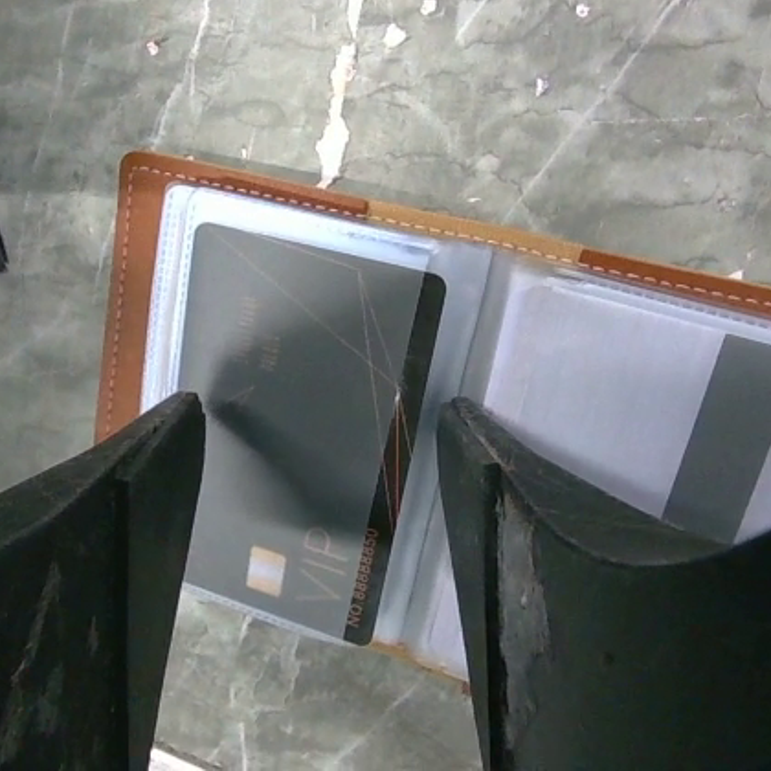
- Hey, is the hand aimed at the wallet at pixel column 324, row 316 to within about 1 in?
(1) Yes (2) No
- 1
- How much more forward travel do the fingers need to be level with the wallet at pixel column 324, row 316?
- 12 mm
